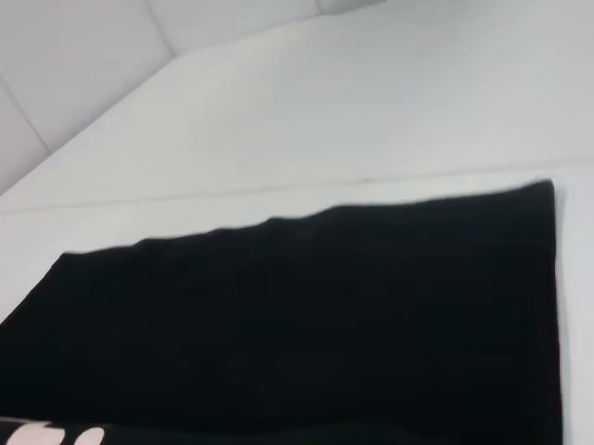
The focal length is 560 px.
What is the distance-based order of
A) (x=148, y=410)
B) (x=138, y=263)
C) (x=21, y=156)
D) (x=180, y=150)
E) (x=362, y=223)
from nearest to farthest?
(x=148, y=410) < (x=362, y=223) < (x=138, y=263) < (x=180, y=150) < (x=21, y=156)

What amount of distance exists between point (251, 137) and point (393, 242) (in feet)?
1.149

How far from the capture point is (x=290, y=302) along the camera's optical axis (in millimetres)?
435

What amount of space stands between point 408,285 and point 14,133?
86.8 cm

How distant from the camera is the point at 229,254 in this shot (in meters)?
0.528

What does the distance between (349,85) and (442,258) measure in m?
0.406

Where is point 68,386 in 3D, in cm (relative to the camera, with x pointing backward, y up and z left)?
(-46.1, -13.2, 19.0)

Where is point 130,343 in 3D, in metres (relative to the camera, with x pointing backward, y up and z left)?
(-0.471, -0.100, 0.143)

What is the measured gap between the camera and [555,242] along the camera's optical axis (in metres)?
0.381

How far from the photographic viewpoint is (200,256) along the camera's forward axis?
0.545 meters

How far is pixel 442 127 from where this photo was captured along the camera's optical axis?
56.5 centimetres

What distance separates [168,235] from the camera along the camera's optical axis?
23.92 inches

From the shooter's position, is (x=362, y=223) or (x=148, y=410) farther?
(x=362, y=223)

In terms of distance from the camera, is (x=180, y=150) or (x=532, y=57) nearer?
(x=532, y=57)

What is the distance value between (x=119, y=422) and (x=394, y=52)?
59.8 cm

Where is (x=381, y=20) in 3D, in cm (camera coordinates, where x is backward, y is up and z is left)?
(-92.4, 33.2, -13.0)

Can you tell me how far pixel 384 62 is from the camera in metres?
0.772

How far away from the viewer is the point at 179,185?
2.316ft

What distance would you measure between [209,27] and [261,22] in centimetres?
13.0

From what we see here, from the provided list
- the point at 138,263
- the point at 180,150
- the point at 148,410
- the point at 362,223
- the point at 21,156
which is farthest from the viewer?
the point at 21,156

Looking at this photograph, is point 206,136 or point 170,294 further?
point 206,136

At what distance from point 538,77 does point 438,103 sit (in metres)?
0.100

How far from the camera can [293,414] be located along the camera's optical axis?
1.156 ft
